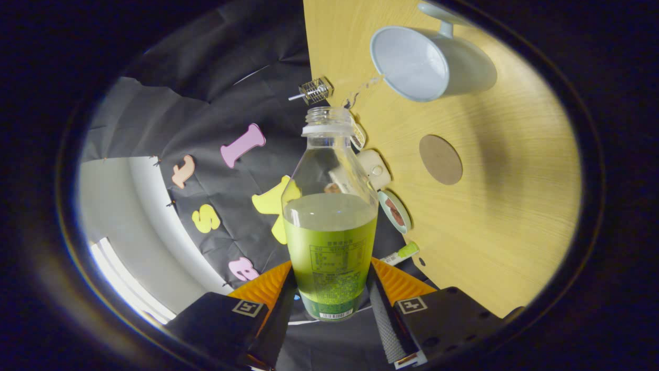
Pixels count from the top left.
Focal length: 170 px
Does pixel (383,238) fall at a range of less than 0.34 m from the camera? Write 1 for yes and 0 for no.
Answer:
0
Pixel (366,136) vs pixel (329,240): how much deeper into the scene is the first, in metres? A rough figure will do. Number only.
Answer:
0.50
Quick check: how far is pixel (383,238) from pixel (308,180), in metres? A rough figure will do. Number only.
Answer:
0.83
Pixel (300,277) is how far from the camera, in metres? A rough figure will do. Number only.
Answer:
0.10
From this vantage point, how far off is pixel (234,282), in metres? A rough figure will do. Number only.
Answer:
0.93
